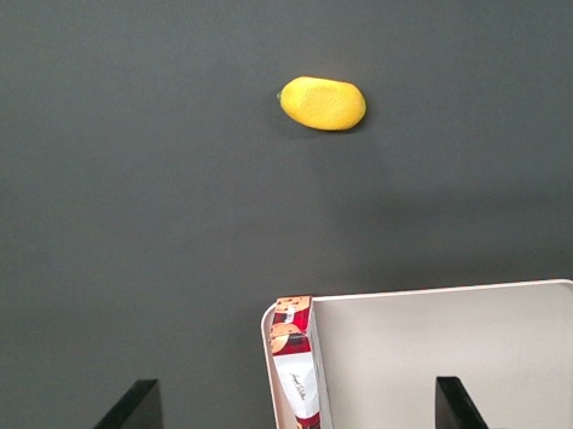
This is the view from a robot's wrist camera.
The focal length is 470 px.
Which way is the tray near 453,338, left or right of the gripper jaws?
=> Right.
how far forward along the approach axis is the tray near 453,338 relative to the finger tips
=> 36.7 cm.
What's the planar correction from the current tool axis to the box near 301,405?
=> 1.5 cm left and 17.4 cm down.
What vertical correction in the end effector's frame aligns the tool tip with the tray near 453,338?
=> 13.8 cm down.
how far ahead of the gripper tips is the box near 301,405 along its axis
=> 28.3 cm.
